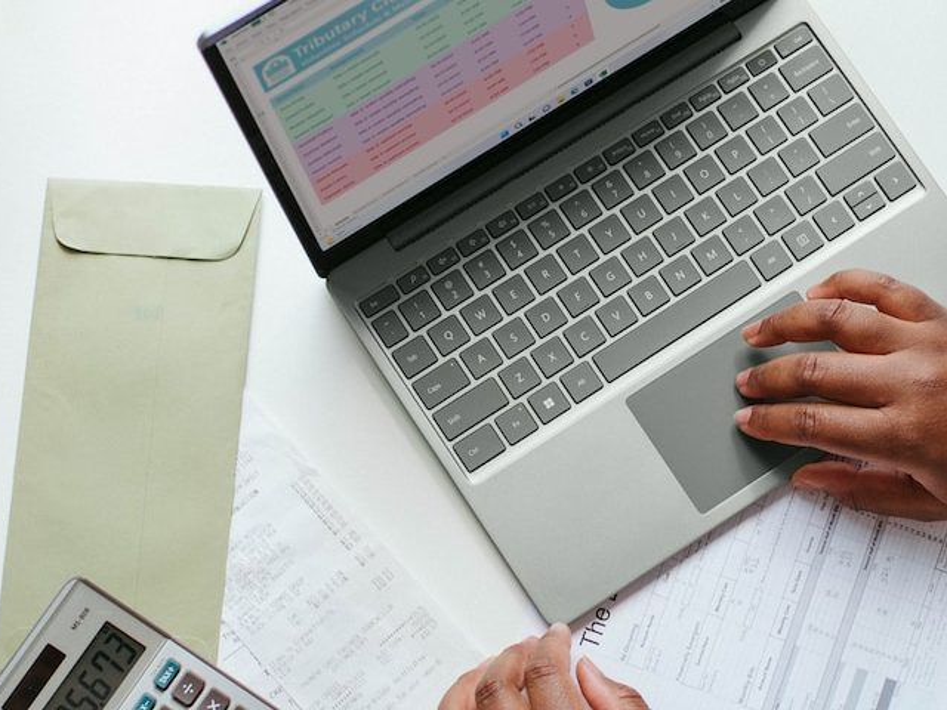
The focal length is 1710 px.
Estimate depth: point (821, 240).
Around 87.6 cm.
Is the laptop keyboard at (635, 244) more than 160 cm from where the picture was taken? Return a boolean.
False
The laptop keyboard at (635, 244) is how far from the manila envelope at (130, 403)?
Close to 25.9 cm.
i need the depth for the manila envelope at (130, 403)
83.4 cm or so.
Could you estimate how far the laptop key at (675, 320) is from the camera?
Close to 85.6 cm.
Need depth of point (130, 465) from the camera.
The camera is 83.0 cm from point (130, 465).
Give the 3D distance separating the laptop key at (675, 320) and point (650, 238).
That's roughly 4.4 cm.
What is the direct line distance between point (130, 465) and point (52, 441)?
Estimated: 4.1 cm.
